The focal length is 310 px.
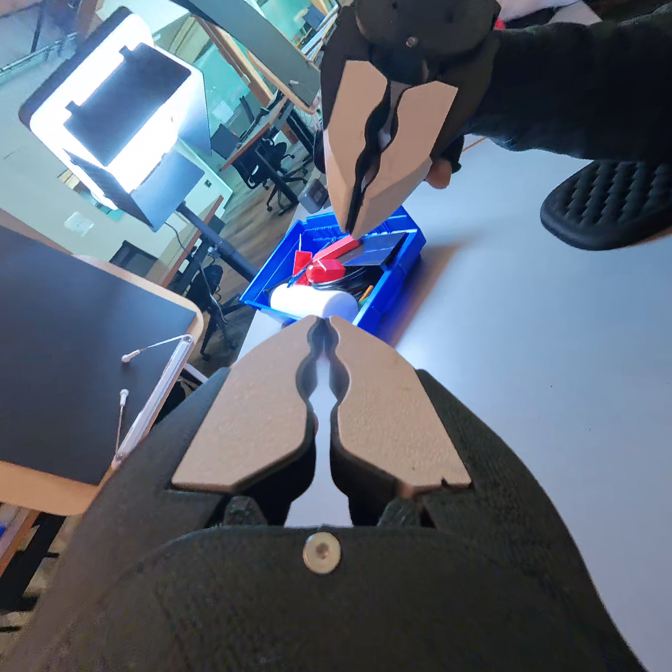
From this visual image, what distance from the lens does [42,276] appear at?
0.446 metres

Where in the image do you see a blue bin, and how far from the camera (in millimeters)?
[389, 286], 451 millimeters

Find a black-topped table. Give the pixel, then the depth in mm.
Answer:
(34,351), 407 mm

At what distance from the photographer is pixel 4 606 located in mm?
1068

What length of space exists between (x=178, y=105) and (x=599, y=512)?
768 mm

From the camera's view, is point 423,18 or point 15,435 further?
point 15,435

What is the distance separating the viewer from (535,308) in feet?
1.118

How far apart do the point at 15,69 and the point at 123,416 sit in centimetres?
586.8

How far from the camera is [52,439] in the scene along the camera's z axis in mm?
382

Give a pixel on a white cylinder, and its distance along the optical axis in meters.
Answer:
(311, 300), 0.493 meters

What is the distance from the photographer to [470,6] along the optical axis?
0.557 feet

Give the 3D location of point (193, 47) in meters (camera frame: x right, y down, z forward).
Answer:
(-2.175, -4.388, 4.734)

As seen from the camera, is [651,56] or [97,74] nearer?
[651,56]

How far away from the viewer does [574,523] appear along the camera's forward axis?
0.231 metres

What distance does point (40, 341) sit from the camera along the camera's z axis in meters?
0.415

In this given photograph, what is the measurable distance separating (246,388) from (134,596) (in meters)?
0.049

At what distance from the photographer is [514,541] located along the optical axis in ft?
0.183

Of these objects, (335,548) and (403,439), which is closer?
(335,548)

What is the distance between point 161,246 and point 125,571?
569.3cm

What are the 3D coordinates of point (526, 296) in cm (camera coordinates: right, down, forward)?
(21.1, -4.3, 35.5)
